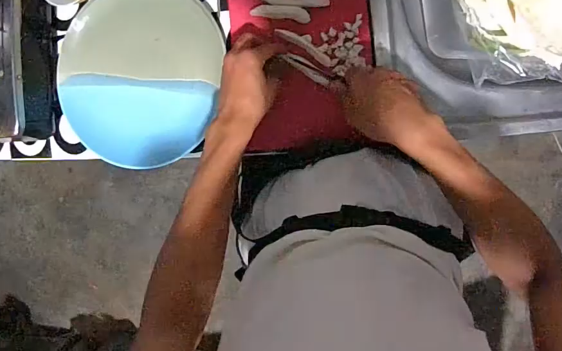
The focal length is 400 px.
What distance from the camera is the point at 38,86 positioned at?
1.682ft

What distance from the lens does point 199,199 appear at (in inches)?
15.85

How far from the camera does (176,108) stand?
51.0 cm

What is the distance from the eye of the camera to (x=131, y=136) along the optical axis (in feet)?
1.725

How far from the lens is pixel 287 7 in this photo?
47.5cm

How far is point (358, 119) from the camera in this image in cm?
41.3

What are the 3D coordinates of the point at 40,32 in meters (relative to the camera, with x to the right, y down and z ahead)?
(-0.367, -0.209, 0.493)

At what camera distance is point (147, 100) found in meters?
0.512

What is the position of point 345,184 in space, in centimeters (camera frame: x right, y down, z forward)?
(7.0, 1.0, 42.9)

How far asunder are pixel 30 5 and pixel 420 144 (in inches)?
22.85

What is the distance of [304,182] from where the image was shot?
46.1 cm

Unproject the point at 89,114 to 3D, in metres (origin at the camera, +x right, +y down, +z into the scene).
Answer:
(-0.277, -0.083, 0.523)

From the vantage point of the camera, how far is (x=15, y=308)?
1543 millimetres
